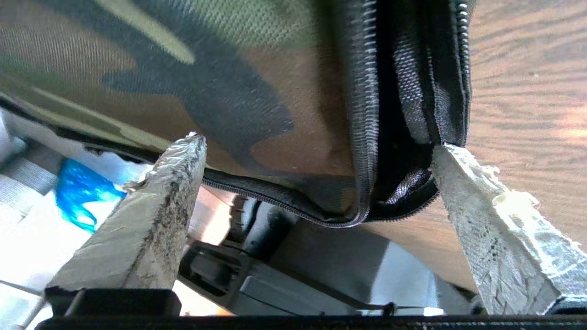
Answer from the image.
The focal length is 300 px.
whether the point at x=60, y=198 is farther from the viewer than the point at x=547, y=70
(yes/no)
Yes.
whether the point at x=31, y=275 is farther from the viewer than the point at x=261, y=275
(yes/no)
Yes.
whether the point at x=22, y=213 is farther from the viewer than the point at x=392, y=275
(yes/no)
Yes.
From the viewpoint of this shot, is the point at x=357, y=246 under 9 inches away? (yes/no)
No.
